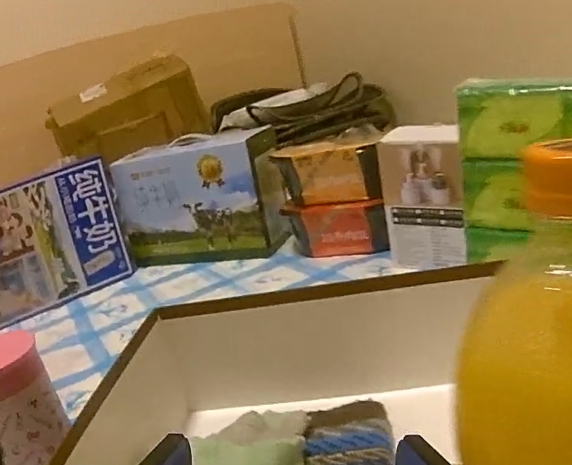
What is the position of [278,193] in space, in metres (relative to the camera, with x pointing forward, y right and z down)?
(0.962, -0.013, -0.066)

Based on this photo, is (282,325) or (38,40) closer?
(282,325)

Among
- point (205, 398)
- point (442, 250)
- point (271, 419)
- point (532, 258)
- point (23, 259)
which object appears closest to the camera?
point (532, 258)

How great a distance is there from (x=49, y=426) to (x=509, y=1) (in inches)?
49.01

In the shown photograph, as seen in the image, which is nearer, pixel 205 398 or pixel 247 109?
pixel 205 398

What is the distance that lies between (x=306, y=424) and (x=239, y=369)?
0.342ft

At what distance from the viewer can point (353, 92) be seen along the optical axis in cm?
162.1

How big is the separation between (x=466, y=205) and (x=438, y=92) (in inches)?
35.78

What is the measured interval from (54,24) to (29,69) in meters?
0.177

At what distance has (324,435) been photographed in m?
0.426

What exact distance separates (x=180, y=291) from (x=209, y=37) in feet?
3.941

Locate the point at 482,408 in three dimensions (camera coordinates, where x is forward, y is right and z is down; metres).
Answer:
(0.166, 0.062, 0.054)

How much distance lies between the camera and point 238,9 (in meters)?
1.846

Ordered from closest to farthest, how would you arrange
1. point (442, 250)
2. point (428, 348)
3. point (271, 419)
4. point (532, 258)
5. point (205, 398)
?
1. point (532, 258)
2. point (271, 419)
3. point (428, 348)
4. point (205, 398)
5. point (442, 250)

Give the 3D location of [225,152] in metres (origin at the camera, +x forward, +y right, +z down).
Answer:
(0.910, -0.096, -0.129)

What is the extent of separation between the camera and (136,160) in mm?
971

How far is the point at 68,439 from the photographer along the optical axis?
331 millimetres

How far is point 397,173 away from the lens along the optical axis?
0.748 metres

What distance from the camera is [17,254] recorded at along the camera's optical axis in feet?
2.900

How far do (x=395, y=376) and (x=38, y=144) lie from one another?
1408 millimetres

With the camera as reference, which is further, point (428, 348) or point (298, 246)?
point (298, 246)

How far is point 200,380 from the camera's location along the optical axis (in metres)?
0.525

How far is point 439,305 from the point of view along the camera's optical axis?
1.551ft
